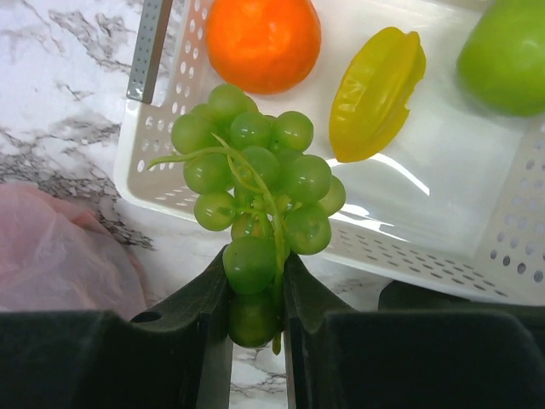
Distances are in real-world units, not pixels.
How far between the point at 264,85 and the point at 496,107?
16.2 centimetres

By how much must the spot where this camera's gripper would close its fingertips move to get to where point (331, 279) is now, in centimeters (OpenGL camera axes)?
(5.7, -4.7, -15.2)

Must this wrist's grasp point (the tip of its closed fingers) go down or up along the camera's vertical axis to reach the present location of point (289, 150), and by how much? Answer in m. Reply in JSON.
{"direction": "up", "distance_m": 0.043}

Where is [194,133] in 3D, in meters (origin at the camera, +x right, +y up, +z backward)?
(-0.032, 0.029, -0.134)

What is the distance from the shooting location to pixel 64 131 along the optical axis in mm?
297

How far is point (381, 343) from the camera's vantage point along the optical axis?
0.031 m

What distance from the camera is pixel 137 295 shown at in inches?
11.75

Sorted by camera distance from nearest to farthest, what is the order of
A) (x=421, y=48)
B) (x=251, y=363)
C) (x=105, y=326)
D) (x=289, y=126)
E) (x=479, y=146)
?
(x=105, y=326), (x=289, y=126), (x=421, y=48), (x=479, y=146), (x=251, y=363)

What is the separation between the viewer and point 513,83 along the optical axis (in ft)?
0.669

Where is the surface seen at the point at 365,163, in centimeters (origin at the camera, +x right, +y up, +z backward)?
(7.6, 3.6, -28.0)

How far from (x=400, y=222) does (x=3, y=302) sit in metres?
0.306

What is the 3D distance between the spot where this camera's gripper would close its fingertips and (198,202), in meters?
0.035

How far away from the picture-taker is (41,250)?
244mm

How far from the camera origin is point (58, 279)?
0.813 feet

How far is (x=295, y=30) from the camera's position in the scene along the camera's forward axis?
22.5cm

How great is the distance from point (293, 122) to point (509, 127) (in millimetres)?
222

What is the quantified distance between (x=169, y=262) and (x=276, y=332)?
8.77 inches

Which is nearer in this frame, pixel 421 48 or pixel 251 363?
pixel 421 48

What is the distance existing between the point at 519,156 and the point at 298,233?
0.239 metres

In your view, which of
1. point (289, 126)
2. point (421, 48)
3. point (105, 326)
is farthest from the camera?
point (421, 48)

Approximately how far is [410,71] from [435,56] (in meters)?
0.059

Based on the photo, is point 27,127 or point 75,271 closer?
point 75,271

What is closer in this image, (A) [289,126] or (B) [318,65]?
(A) [289,126]

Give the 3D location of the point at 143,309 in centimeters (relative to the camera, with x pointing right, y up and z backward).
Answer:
(-12.1, -9.5, -30.6)

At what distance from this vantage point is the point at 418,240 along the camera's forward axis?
11.37 inches

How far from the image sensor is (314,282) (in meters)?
0.096

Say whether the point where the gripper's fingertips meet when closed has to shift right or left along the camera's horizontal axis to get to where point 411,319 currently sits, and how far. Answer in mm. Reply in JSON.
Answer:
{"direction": "right", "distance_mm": 19}
